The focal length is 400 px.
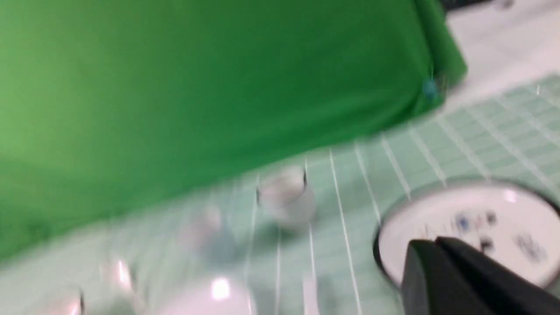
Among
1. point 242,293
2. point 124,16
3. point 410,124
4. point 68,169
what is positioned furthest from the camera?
point 68,169

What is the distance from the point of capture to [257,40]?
59.9 cm

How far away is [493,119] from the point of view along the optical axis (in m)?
0.572

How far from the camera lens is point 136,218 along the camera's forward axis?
0.743 metres

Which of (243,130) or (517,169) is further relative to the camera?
(243,130)

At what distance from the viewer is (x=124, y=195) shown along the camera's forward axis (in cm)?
77.7

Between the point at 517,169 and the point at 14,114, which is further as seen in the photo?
the point at 14,114

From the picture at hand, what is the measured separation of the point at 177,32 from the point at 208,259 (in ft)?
1.097

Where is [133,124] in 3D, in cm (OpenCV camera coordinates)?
(-26.4, -6.8, 68.2)

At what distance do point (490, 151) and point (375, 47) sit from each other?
0.224 m

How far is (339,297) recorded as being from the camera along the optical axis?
0.427 m

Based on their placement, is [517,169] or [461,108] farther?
[461,108]

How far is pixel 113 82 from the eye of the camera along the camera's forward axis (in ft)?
2.083

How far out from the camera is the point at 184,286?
0.535m

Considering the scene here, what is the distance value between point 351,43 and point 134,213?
1.652 ft

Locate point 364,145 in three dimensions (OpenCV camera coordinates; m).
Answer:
(0.125, -0.032, 0.647)

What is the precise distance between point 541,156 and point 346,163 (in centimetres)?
25.9

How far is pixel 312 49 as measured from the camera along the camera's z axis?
0.606 metres

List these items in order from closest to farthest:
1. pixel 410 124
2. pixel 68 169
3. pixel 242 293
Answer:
pixel 242 293
pixel 410 124
pixel 68 169

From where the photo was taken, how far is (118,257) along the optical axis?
2.165 ft

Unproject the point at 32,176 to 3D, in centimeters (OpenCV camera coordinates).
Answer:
(-48.0, 2.2, 75.0)

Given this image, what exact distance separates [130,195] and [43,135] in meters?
0.182

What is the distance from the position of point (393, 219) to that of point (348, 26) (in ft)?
0.965
